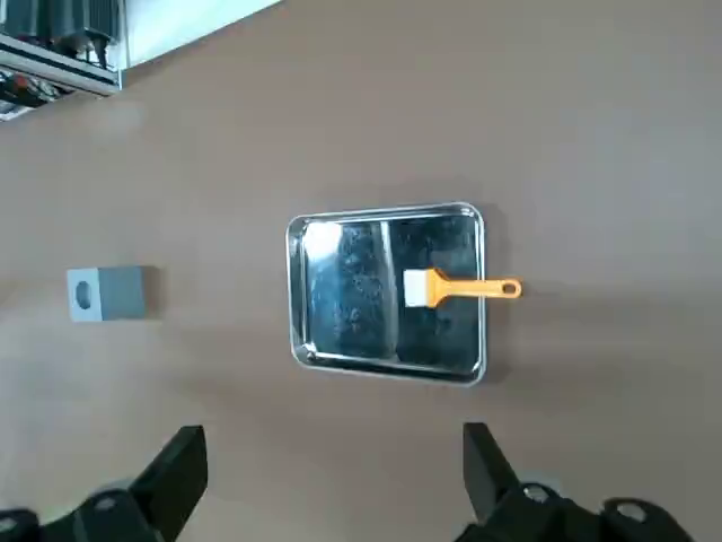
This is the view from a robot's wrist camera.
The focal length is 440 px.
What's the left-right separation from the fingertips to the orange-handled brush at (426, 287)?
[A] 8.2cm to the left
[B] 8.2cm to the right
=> B
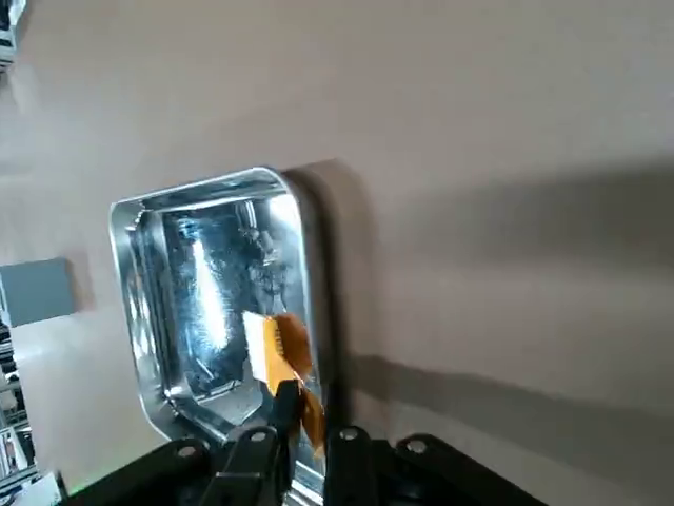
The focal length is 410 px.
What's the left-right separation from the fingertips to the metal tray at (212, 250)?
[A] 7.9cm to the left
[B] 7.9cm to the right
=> A
